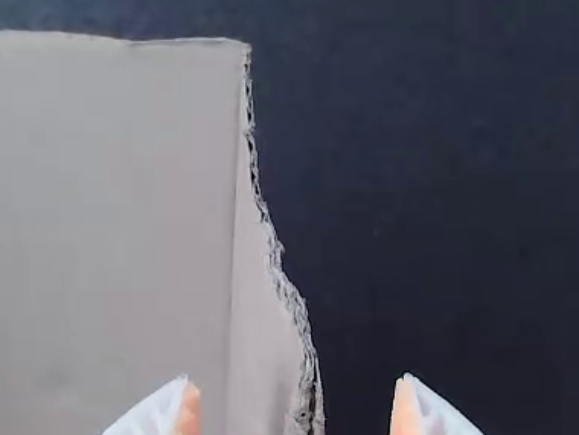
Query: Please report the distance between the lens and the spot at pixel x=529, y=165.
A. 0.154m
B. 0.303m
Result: B
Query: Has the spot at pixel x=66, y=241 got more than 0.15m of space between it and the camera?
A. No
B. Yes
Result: B
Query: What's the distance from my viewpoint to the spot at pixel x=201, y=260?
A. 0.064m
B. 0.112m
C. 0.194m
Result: C
